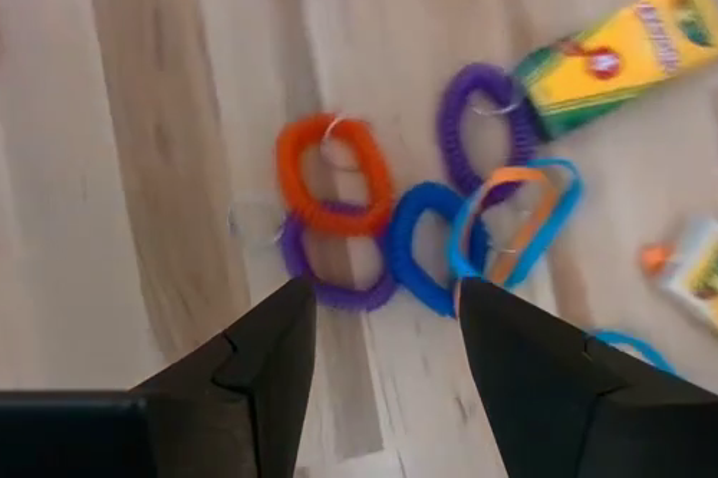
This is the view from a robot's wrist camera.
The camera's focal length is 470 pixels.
offset from gripper axis to the orange coil near <303, 134>: left: 0.03m, then up: 0.02m
distance, fingertips to the yellow-green crayon box near <588, 73>: 0.16m
remaining stroke from the jaw tips to the yellow crayon box near <714, 276>: 0.08m
planar gripper move to the purple coil near <481, 76>: right: 0.05m, then up: 0.05m
